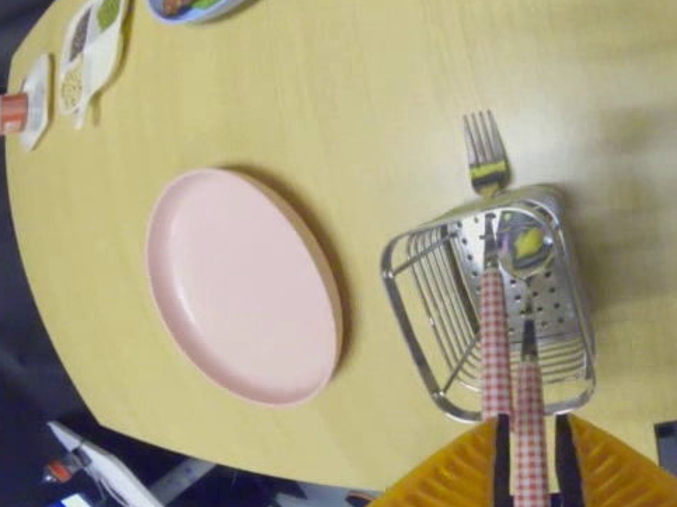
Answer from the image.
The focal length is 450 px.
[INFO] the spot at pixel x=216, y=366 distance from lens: 0.40 metres.
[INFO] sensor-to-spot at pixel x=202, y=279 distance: 0.40 metres.
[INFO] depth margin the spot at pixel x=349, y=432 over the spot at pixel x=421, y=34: 0.11 metres.
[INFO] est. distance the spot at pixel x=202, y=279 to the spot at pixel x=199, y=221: 0.06 metres.
